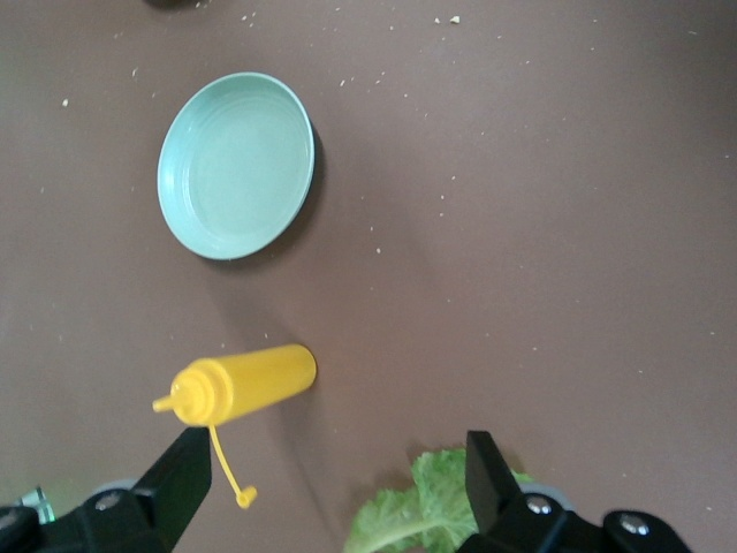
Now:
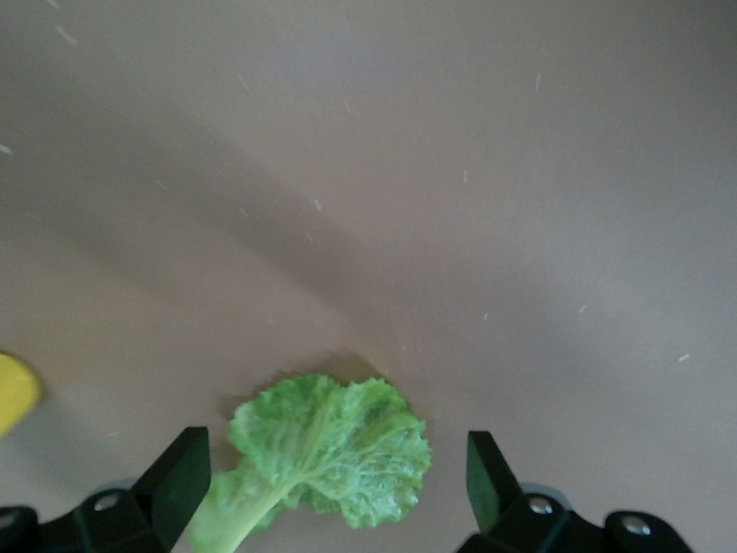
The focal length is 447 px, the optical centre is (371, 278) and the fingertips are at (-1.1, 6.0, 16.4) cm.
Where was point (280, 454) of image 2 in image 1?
[437, 498]
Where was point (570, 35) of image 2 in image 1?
out of view
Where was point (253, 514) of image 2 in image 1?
[398, 531]
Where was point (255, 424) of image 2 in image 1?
[427, 470]
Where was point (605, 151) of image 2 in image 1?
out of view
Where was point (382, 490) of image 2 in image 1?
out of view
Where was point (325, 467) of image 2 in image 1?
[462, 524]
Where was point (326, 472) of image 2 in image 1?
[461, 529]
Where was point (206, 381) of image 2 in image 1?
[410, 426]
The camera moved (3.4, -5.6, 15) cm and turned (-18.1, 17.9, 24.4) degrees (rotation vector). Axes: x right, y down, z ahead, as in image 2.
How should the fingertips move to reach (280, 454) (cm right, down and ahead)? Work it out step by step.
In image 1: (437, 498)
Lens distortion: small
Corrected for the turn = (437, 498) rotated by (18.1, -17.9, -24.4) degrees = (348, 329)
Parallax in y = 329 - 454 = -125 px
Pixels from centre = 329 - 278 = 51 px
Depth = (focal length * move down - pixels from centre * move ahead) / parallax = (447 * (-5.6) - 51 * 15) / (-125) = (-2503.2 - 765) / (-125) = -3268.2 / (-125) = 26.1 cm
Right of the camera = (x - centre x) * depth / focal length = (280 - 371) * 26.1 / 447 = -5.3 cm
Down from the camera = (y - centre y) * depth / focal length = (454 - 278) * 26.1 / 447 = 10.3 cm
From the fingertips = (right, down, depth) - fingertips = (-5.3, 10.3, 26.1) - (-1.1, 6.0, 16.4) = (-4.2, 4.3, 9.7) cm
Would closing now pinch that exact spot? no
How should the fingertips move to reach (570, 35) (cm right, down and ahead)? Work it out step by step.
In image 1: out of view, so can't triangulate
Depth by eye ≈ 21.0 cm
Right of the camera ≈ 9.5 cm
Down from the camera ≈ -11.6 cm
From the fingertips = (right, down, depth) - fingertips = (9.5, -11.6, 21.0) - (-1.1, 6.0, 16.4) = (10.6, -17.6, 4.6) cm
Would closing now pinch that exact spot? no
